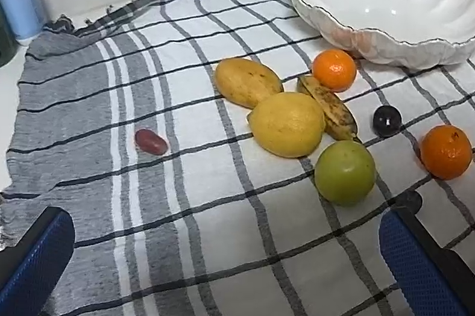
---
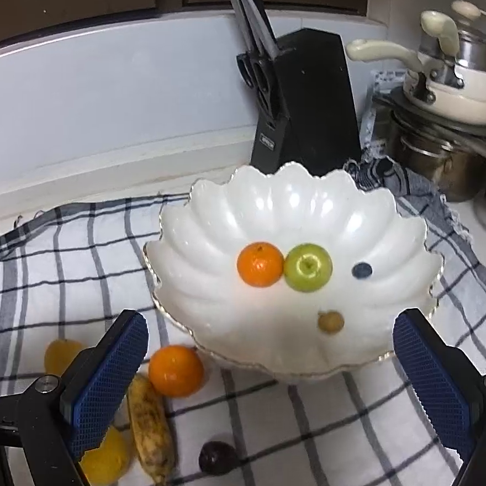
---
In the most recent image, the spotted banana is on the left.
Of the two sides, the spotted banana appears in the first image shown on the right.
